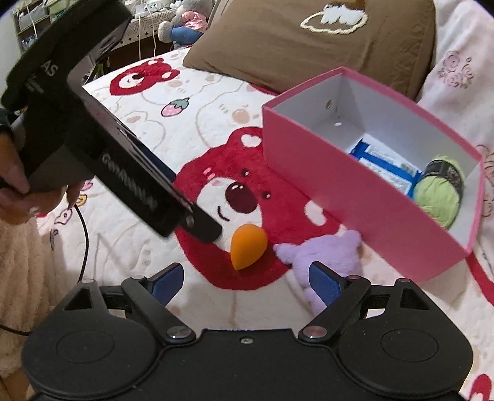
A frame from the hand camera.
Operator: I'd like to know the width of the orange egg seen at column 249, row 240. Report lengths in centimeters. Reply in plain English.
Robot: The real width of the orange egg seen at column 249, row 240 is roughly 4.3 centimeters.
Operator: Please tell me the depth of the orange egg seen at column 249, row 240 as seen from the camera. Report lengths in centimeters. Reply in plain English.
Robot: In camera coordinates, the orange egg seen at column 249, row 240 has a depth of 24.1 centimeters.
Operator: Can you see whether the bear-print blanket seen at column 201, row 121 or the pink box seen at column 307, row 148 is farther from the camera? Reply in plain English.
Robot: Of the bear-print blanket seen at column 201, row 121 and the pink box seen at column 307, row 148, the one farther from the camera is the bear-print blanket.
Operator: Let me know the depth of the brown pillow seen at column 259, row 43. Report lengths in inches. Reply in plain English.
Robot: In this image, the depth of the brown pillow seen at column 259, row 43 is roughly 16.4 inches.
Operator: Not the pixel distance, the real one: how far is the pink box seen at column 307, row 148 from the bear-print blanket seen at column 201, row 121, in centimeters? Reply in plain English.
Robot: distance from the pink box seen at column 307, row 148 to the bear-print blanket seen at column 201, row 121 is roughly 25.4 centimeters
